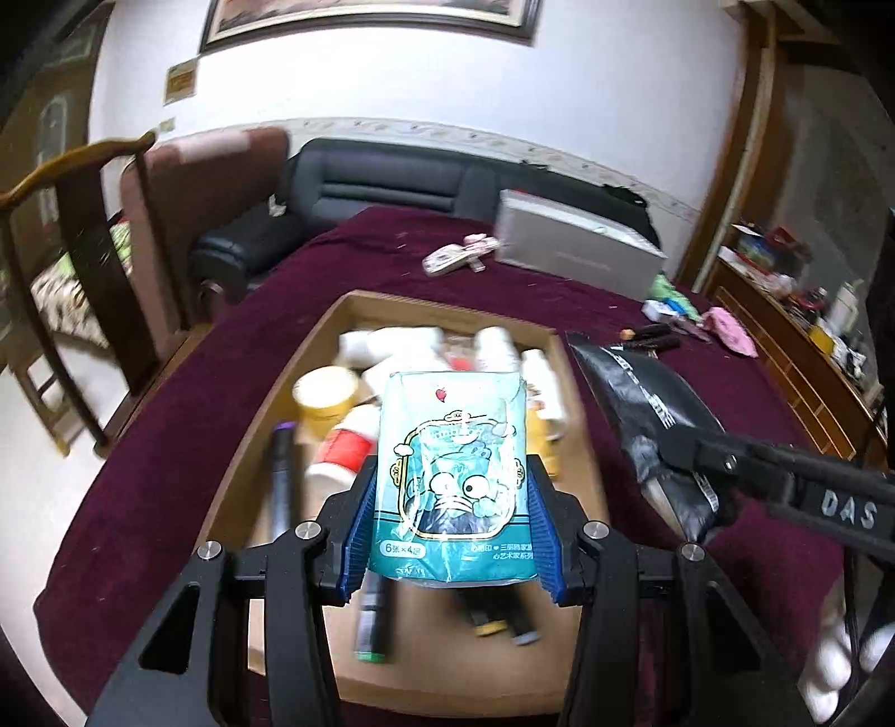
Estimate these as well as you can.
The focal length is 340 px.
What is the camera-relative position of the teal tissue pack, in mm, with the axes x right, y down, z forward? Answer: 1, 39, 101
